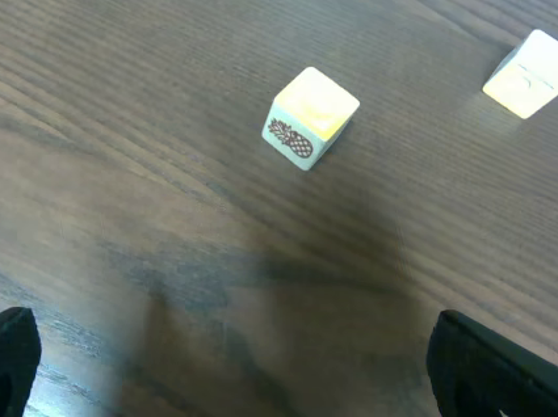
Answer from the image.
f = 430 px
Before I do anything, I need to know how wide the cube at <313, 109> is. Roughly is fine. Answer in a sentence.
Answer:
The true width of the cube at <313, 109> is 3 centimeters.
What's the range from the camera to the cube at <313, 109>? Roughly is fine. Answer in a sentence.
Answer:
The camera's distance to the cube at <313, 109> comes out to 18 centimeters.
